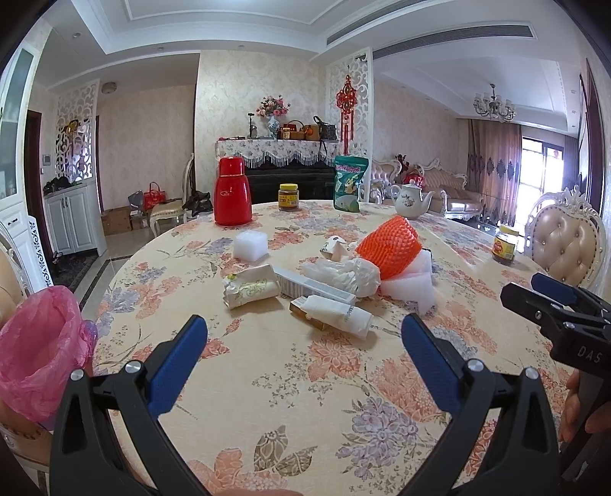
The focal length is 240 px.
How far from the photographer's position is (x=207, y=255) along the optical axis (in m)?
0.549

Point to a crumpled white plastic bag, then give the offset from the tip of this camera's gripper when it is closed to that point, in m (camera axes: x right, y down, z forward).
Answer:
(344,273), offset (0.066, 0.002, 0.257)

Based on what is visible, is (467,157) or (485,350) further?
(467,157)

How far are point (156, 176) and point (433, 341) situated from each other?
434.5 cm

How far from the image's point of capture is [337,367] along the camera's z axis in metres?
0.256

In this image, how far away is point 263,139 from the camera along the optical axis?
8.019 ft

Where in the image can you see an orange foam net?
[390,246]

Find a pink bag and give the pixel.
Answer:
[42, 351]

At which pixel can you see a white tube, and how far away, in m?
[340, 315], 0.297 m

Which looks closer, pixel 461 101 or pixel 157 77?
pixel 157 77

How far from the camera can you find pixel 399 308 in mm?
368

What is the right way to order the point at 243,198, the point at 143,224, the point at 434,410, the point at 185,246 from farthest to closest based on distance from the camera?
1. the point at 143,224
2. the point at 243,198
3. the point at 185,246
4. the point at 434,410

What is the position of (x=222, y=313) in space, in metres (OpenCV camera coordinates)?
(-0.129, 0.098, 0.345)

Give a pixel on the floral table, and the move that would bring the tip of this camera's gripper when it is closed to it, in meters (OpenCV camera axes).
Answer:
[306, 401], offset (0.002, 0.121, 0.079)

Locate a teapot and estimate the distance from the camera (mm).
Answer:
(411, 200), 911 mm

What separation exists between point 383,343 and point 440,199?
161.86 inches

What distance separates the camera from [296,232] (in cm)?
72.7

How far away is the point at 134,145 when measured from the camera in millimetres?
2916

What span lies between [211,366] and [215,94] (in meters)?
3.044

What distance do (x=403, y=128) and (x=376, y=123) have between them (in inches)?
27.20

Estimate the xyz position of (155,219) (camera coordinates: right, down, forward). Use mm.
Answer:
(-1818, -384, 2449)

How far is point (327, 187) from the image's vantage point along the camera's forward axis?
9.521 ft

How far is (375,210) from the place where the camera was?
1.067 meters
